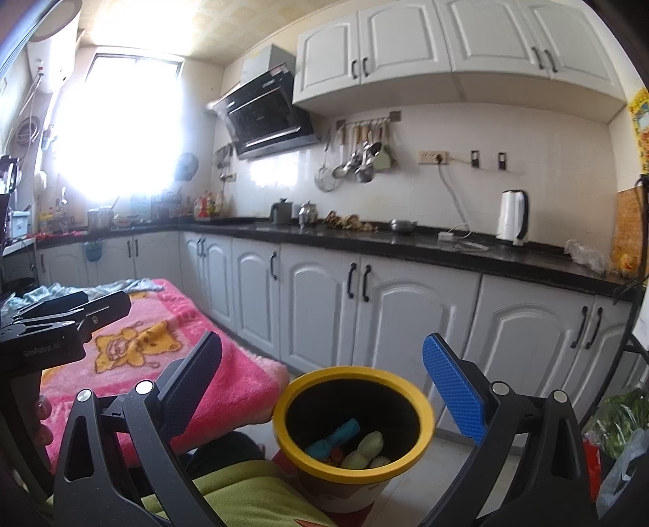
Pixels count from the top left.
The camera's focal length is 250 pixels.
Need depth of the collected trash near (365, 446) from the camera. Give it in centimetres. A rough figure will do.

41 cm

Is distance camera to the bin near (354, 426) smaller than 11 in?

no

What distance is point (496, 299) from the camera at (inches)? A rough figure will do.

22 in

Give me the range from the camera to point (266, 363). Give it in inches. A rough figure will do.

17 in

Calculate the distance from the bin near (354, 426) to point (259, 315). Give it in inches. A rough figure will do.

34 in

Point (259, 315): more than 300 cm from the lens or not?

no

